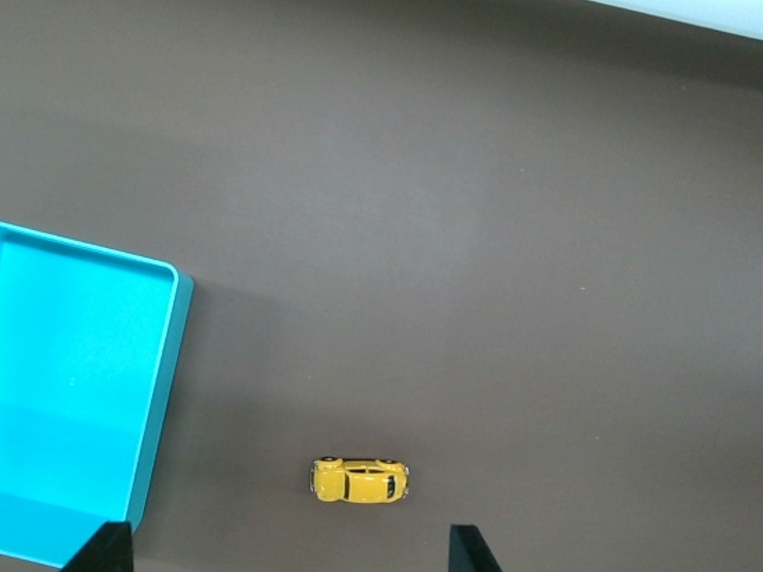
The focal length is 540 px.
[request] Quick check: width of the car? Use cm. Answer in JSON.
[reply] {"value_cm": 4.6}
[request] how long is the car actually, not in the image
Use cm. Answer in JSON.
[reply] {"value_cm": 10.7}
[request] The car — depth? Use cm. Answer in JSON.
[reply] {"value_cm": 57.4}
